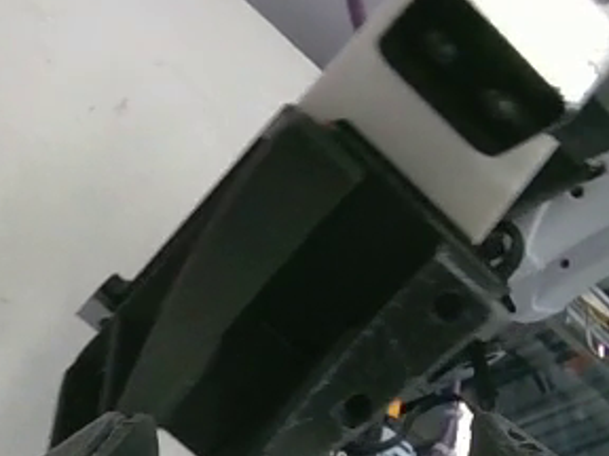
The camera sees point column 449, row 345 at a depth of 196 millimetres.
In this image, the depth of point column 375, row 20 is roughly 203 millimetres.
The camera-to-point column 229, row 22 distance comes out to 671 millimetres.
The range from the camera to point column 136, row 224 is 499 millimetres.
